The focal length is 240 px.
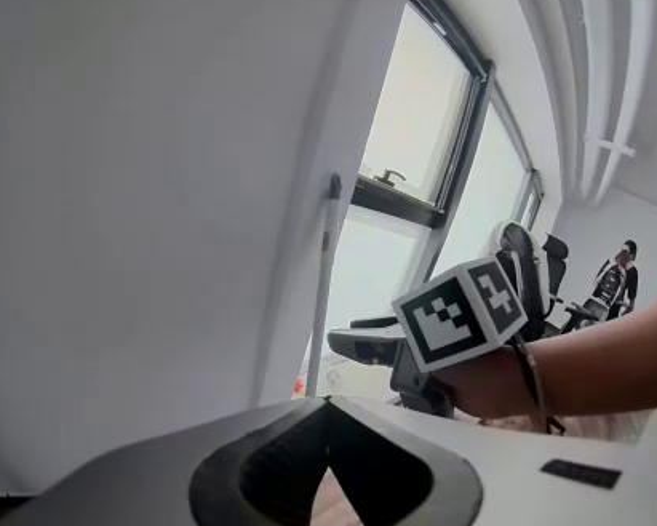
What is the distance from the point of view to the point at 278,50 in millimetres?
251

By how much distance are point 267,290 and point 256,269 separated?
47 millimetres

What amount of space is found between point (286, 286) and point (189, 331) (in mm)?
174

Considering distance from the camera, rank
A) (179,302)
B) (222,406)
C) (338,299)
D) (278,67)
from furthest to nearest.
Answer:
(338,299) > (222,406) > (179,302) > (278,67)

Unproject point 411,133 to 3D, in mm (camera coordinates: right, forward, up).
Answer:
(346, 918, 539)

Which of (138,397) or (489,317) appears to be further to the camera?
(138,397)

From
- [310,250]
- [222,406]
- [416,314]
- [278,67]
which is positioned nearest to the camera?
[416,314]

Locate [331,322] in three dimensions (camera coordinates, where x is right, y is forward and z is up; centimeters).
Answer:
(1.5, 108.2, -27.1)

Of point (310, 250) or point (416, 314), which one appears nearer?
point (416, 314)

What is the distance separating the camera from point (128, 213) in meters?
0.23

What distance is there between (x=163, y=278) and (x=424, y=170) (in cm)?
112.1

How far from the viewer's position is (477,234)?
1745mm

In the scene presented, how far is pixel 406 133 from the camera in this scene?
2.971ft

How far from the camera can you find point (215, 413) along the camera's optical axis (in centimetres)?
44.3

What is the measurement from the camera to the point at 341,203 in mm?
389

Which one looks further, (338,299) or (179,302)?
(338,299)

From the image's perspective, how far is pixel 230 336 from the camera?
0.39 m

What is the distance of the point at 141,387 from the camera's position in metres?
0.32

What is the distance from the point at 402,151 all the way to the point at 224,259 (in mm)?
877

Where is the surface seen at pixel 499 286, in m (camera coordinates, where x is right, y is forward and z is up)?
(0.129, 0.161, -0.017)

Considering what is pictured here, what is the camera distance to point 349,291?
1.06 meters

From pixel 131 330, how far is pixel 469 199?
1730mm

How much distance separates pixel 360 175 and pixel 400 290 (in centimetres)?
73.8
